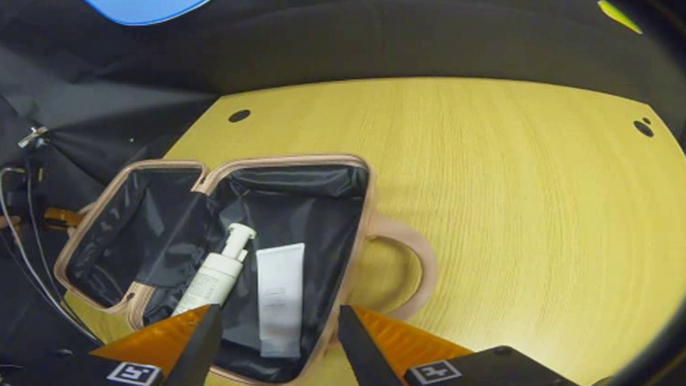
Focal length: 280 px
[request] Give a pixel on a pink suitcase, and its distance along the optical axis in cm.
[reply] [364, 232], 26.7 cm
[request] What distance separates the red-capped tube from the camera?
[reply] I'd need a view that shows the red-capped tube, and this one doesn't.
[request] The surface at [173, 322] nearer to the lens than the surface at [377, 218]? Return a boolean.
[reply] true
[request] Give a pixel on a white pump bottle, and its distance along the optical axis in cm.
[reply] [217, 278], 28.3 cm
